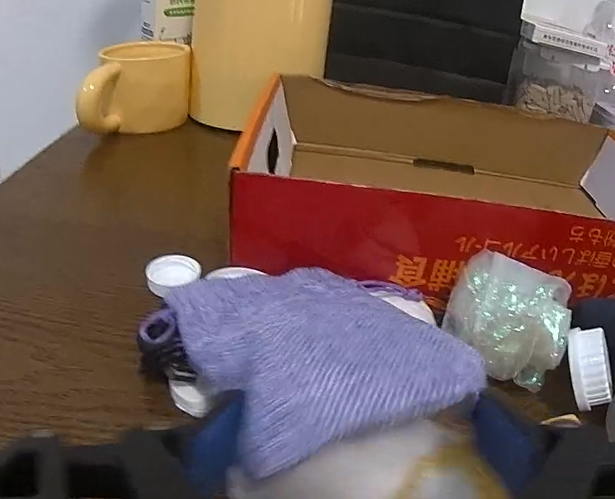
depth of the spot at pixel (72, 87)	77.2 cm
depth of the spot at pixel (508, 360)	21.7 cm
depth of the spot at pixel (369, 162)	47.1 cm
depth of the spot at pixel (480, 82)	59.6 cm
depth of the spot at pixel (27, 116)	80.4 cm
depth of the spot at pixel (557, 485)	7.2 cm
